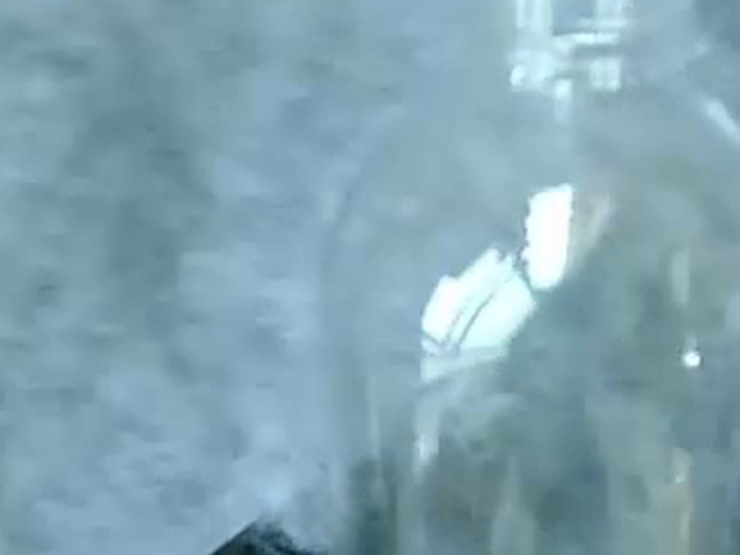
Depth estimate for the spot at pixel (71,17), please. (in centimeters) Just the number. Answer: 13
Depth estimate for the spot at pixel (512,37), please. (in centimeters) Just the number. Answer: 11
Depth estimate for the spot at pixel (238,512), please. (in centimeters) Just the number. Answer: 14
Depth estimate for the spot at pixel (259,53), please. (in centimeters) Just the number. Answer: 12
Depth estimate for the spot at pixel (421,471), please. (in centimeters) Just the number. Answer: 12
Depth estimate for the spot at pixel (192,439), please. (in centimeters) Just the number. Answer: 14
